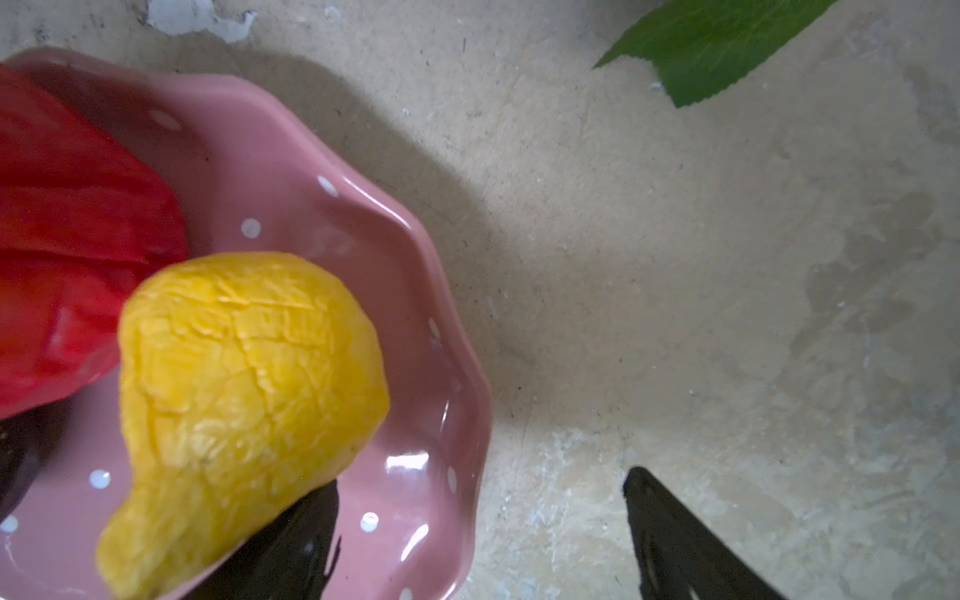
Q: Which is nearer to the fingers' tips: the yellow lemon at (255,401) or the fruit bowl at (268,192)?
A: yellow lemon
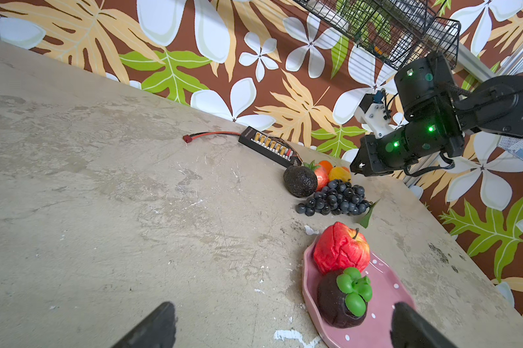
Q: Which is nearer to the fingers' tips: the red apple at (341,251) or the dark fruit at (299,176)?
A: red apple
